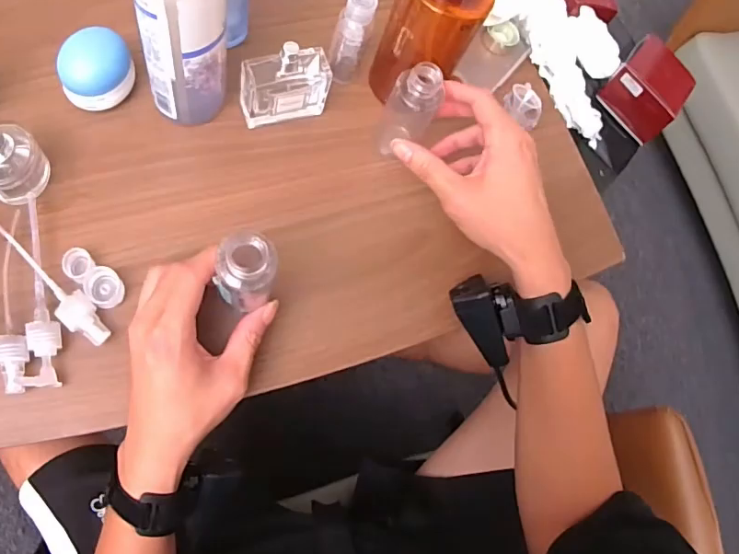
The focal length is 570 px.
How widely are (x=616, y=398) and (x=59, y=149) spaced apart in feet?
4.084

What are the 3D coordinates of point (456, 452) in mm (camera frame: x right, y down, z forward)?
(101, 203, 628)

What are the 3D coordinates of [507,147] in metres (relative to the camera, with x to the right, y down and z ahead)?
(0.098, -0.088, 0.384)

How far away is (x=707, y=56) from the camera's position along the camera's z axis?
0.991m

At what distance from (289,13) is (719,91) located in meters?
0.968

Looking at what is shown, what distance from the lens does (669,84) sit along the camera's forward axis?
52.1 centimetres

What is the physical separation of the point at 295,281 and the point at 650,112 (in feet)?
1.346

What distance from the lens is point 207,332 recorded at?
367mm

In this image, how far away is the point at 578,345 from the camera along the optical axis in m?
0.394

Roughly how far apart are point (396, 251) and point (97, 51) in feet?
0.949

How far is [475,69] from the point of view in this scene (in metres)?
0.542

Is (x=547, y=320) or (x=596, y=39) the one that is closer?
(x=547, y=320)

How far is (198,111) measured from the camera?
0.422 meters

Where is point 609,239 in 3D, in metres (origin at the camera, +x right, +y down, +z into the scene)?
(0.227, -0.028, 0.504)

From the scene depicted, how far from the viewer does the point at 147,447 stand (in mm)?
341

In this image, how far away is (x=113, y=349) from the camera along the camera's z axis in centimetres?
38.6

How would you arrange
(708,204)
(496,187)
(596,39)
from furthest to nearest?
(708,204) → (596,39) → (496,187)

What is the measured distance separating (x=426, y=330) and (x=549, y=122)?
24.7 cm

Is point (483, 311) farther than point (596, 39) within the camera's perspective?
No

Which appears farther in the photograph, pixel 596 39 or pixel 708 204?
pixel 708 204

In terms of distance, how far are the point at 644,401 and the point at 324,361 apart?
107.4 centimetres

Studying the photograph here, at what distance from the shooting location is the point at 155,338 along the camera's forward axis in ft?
1.063

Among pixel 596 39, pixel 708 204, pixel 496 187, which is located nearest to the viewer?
pixel 496 187
